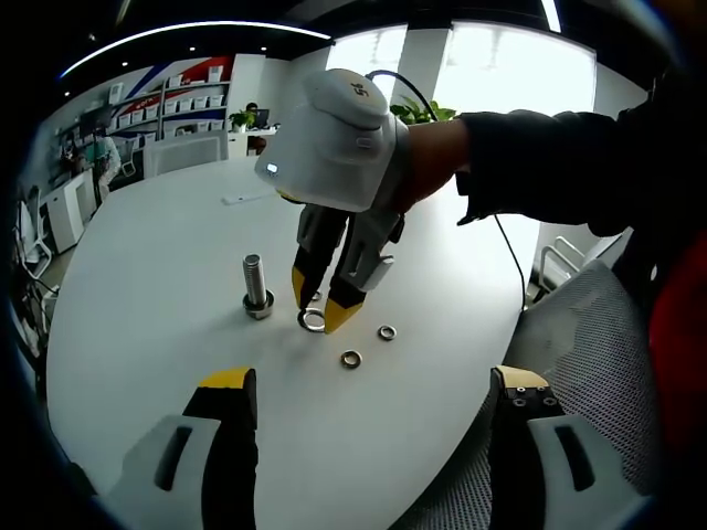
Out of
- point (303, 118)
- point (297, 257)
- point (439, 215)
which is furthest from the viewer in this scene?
point (439, 215)

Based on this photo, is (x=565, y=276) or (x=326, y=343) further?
(x=565, y=276)

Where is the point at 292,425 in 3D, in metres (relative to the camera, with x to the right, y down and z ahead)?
(-0.057, 0.121, 0.145)

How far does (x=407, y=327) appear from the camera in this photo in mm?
258

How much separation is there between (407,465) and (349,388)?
8.6 cm

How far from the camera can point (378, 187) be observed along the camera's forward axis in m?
0.123

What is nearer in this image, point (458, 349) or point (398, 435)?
point (398, 435)

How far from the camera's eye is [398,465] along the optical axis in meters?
0.131

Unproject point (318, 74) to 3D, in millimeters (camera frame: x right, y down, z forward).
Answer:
(-22, -92, 79)

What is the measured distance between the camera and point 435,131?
0.141 m

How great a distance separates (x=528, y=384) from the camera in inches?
3.20

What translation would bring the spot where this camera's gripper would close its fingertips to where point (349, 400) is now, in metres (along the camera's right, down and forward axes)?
(-0.017, 0.052, 0.060)

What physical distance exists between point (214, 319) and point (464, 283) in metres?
0.357

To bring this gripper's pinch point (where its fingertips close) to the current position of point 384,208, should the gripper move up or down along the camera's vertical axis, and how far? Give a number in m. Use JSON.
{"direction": "up", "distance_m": 0.099}

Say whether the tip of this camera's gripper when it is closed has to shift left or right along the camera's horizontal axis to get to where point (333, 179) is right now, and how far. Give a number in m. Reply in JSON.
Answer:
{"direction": "left", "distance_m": 0.019}

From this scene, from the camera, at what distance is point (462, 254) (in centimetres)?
44.1

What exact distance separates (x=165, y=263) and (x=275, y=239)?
19.2 cm

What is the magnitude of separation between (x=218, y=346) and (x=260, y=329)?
49mm

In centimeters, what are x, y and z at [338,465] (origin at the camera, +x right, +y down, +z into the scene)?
(-2.0, 14.3, 12.6)

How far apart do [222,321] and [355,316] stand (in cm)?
14.8

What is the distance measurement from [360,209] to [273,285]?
7.55 inches

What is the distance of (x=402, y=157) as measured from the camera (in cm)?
13.4

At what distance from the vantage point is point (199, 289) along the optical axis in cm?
23.5

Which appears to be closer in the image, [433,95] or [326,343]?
[326,343]

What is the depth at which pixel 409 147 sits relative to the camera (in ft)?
0.450

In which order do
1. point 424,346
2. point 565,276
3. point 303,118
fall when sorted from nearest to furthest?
point 303,118 < point 424,346 < point 565,276

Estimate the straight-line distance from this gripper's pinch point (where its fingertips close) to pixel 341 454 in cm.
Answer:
8.4
